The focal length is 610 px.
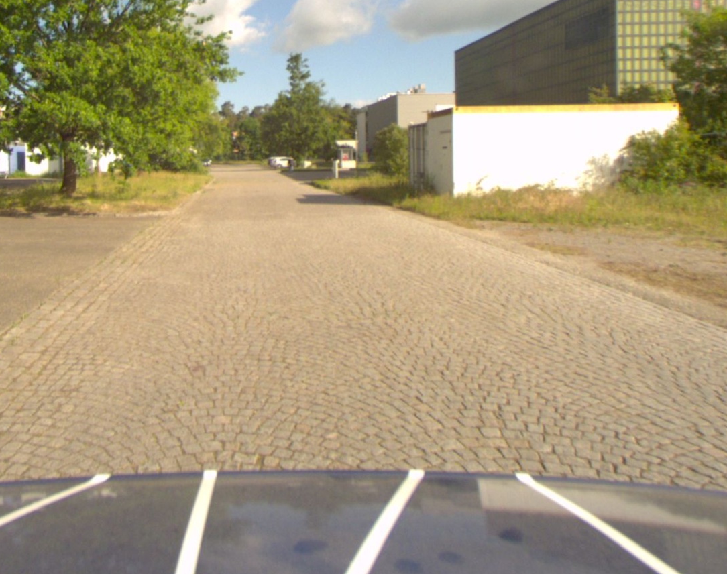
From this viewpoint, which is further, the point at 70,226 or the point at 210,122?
the point at 210,122

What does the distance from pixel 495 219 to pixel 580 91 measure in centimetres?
2531

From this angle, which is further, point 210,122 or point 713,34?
point 210,122

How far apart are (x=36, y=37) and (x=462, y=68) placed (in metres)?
44.1

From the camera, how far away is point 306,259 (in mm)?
9612

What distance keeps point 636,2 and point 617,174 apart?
1867 cm

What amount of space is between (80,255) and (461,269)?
238 inches

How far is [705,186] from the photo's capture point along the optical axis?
17809 millimetres

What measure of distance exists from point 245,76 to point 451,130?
6093 mm

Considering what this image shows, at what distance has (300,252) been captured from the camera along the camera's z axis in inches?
407

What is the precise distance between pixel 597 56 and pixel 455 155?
21.2m

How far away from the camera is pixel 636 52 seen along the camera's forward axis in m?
33.0

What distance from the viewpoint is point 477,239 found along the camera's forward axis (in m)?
12.1

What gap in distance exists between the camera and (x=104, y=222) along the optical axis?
48.9ft

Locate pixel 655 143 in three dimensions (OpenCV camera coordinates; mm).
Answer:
(7551, -4010, 18532)

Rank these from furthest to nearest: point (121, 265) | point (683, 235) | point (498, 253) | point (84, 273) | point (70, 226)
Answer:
point (70, 226) → point (683, 235) → point (498, 253) → point (121, 265) → point (84, 273)

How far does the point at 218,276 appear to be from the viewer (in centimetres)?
827

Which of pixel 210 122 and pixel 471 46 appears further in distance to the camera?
pixel 471 46

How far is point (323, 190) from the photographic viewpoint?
2779 cm

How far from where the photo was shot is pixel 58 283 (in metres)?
7.46

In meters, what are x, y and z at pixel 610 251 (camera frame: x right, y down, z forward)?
(3.66, -0.67, 10.92)

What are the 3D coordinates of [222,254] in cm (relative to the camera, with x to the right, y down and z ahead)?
(-245, -51, 1029)

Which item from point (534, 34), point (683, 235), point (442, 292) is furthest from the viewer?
point (534, 34)
